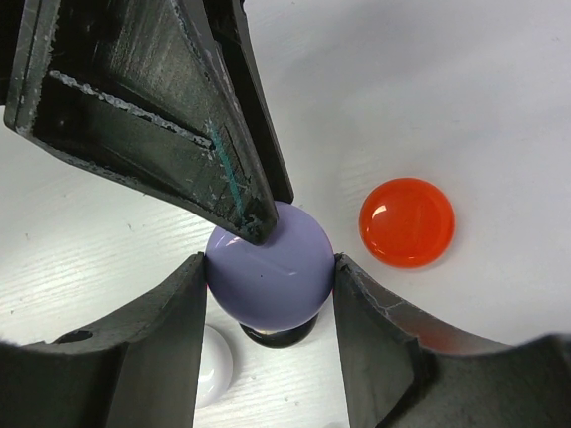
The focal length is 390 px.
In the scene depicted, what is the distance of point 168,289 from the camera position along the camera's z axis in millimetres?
105

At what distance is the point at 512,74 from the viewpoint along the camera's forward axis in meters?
0.215

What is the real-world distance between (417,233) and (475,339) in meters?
0.133

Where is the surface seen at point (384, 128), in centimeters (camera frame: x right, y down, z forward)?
(5.8, -5.0, 23.0)

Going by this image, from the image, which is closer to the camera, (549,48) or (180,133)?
(180,133)

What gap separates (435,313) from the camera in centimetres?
21.3

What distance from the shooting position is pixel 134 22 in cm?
10.7

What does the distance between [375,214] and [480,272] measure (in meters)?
0.065

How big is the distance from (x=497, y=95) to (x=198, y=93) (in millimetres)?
178

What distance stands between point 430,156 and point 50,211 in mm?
267

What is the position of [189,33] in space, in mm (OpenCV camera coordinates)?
(-25, -48, 102)

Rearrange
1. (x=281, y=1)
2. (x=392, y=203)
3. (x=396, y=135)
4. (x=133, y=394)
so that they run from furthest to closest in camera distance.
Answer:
1. (x=281, y=1)
2. (x=396, y=135)
3. (x=392, y=203)
4. (x=133, y=394)

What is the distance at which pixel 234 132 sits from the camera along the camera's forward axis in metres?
0.115

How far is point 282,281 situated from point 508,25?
198 millimetres

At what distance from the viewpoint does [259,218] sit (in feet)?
0.413

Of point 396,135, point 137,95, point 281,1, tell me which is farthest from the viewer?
point 281,1

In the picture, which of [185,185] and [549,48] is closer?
[185,185]

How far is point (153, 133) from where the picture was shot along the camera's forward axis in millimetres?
121

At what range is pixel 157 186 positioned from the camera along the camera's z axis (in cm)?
12.5

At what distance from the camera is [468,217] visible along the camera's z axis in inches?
8.41

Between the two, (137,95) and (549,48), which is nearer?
(137,95)

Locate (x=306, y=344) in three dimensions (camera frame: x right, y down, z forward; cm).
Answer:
(1.3, 7.7, 22.8)

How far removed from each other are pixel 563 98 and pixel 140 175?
0.216 meters
